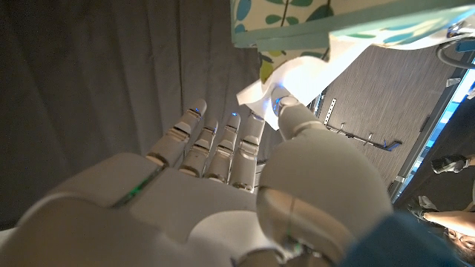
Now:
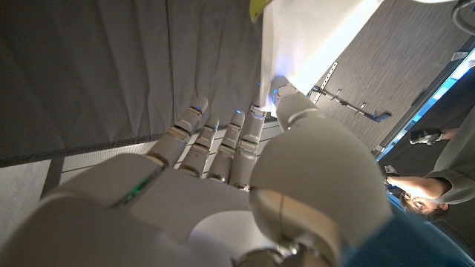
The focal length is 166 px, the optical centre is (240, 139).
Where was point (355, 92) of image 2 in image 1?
[359, 124]
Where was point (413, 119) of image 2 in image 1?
[426, 145]
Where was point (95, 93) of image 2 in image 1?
[114, 146]
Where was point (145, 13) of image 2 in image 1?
[161, 76]
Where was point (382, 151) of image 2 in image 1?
[403, 182]
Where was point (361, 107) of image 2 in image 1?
[369, 138]
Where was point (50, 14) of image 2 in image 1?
[85, 84]
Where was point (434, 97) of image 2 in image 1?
[441, 121]
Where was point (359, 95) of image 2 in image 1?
[364, 126]
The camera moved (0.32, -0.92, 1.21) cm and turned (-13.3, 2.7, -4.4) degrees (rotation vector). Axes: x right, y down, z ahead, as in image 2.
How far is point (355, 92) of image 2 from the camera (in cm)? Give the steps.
In image 1: (359, 124)
Lens distortion: small
Without the rotation = (359, 124) rotated by (13.3, -2.7, 4.4) degrees = (354, 94)
Disparity in y = 94 − 92 = 2 px, too small to triangulate
Depth ≈ 163.2 cm
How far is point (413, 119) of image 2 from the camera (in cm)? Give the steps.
In image 1: (426, 145)
Lens distortion: small
Without the rotation = (426, 145) rotated by (13.3, -2.7, 4.4) degrees = (411, 120)
Disparity in x = 411 − 413 = -2 px, too small to triangulate
Depth ≈ 134.4 cm
